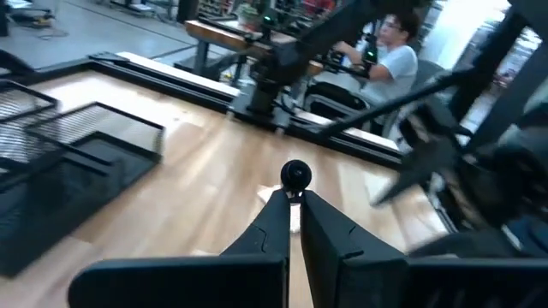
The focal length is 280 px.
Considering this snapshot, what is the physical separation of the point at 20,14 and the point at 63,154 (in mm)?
4221

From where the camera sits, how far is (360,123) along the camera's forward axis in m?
0.563

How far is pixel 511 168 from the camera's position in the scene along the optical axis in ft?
0.742

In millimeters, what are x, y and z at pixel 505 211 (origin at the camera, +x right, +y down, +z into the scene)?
(189, 45, 225)

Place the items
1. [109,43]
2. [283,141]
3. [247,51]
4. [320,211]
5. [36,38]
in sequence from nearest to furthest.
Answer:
[320,211]
[283,141]
[247,51]
[36,38]
[109,43]

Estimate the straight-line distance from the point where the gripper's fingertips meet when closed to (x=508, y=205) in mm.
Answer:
215

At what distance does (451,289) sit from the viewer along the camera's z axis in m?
0.036

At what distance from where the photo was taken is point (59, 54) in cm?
265.0

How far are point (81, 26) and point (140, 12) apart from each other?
1.893m

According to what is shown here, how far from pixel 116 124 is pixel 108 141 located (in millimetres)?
27

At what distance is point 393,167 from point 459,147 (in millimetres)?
336

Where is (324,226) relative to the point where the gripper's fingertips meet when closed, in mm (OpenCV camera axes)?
(3, 0, -36)

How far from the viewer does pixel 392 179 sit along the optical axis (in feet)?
1.834

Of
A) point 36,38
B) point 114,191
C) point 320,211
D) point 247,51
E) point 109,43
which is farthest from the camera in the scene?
point 109,43

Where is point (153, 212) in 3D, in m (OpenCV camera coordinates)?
(-0.136, 0.062, 0.308)

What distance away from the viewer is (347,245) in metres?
0.064

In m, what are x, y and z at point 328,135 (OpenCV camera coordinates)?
(0.110, -0.044, 0.585)

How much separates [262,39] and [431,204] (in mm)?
1373

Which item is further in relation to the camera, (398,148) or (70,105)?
(398,148)

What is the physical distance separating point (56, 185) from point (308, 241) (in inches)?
12.21

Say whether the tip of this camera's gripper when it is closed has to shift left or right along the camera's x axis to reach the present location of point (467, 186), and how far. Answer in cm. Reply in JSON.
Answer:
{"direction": "right", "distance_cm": 16.1}

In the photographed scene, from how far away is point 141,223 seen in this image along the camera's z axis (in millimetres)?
291

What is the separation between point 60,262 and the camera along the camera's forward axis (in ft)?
0.763

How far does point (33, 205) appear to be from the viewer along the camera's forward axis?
259mm

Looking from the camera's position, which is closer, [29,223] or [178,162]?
[29,223]

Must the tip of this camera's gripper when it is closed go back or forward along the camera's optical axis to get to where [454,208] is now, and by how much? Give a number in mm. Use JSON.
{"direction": "forward", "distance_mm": 139}

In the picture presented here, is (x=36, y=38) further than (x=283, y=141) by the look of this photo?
Yes
